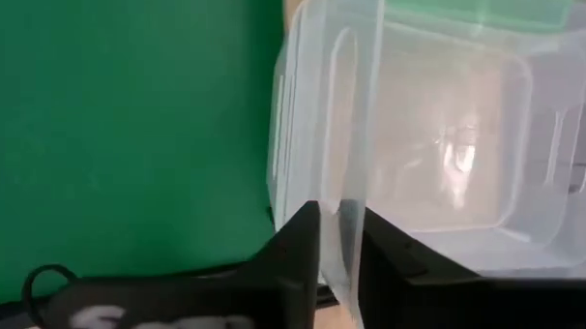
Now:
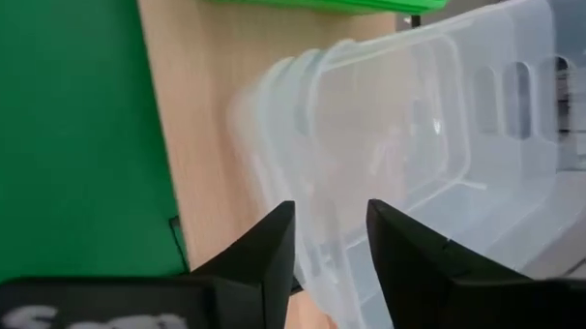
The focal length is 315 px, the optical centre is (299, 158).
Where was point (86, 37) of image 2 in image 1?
[225, 53]
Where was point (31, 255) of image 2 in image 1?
[166, 220]
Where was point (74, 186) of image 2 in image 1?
[202, 169]
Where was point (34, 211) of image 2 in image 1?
[172, 185]
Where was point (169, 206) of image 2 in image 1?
[265, 197]
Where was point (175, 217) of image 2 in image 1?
[269, 207]
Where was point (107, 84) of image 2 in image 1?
[235, 90]
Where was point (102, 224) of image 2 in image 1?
[216, 204]
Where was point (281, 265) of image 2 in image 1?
on the gripper
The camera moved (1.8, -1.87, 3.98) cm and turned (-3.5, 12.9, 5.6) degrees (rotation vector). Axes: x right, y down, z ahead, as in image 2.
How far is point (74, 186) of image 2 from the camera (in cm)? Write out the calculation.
Match in image 1: (202, 169)
Lens distortion: small
With the camera's turn undone = (202, 169) rotated by (3.5, -12.9, -5.6) degrees = (118, 164)
Shift in x = 118 - 74 = 44 px
Pixels from centre = 118 - 299 = -181 px
Depth = (focal length * move right - pixels from centre * move ahead) / shift = (315 * 1.8 - (-181) * 3.98) / 44 = (567 - (-720.38)) / 44 = 1287.38 / 44 = 29.3 cm
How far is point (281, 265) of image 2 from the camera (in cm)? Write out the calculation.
Match in image 1: it moves with the camera, so can't triangulate
Depth ~ 7.4 cm
